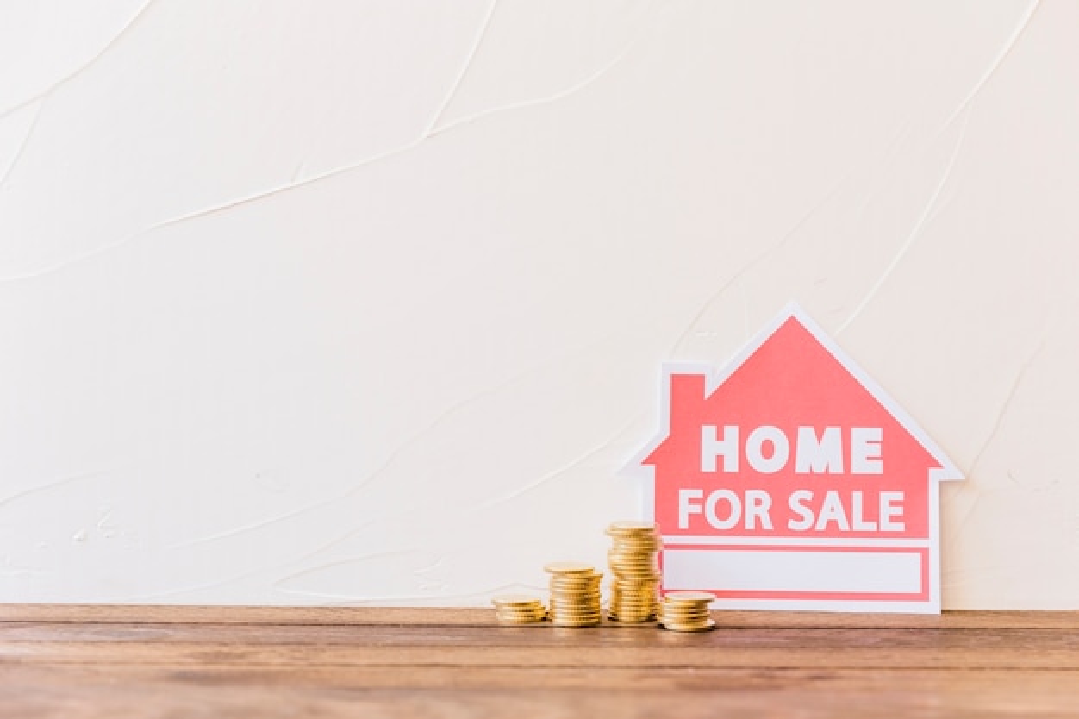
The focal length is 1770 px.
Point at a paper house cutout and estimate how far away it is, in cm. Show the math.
Position in the image: (795, 481)
Endpoints: (664, 392), (940, 595)
Size in pixels = √((940 − 664)² + (595 − 392)²) = 343 px
Real size ≈ 15.1 cm
Distance = focal length × real size / size in pixels = 1770 × 15.1 / 343 = 77.9 cm
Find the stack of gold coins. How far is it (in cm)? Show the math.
Position in the image: (633, 571)
Endpoints: (633, 623), (635, 521)
Size in pixels = √((635 − 633)² + (623 − 521)²) = 102 px
Real size ≈ 4.3 cm
Distance = focal length × real size / size in pixels = 1770 × 4.3 / 102 = 74.6 cm
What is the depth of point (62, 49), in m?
0.793
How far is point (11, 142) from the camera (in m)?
0.795
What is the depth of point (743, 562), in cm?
77.7
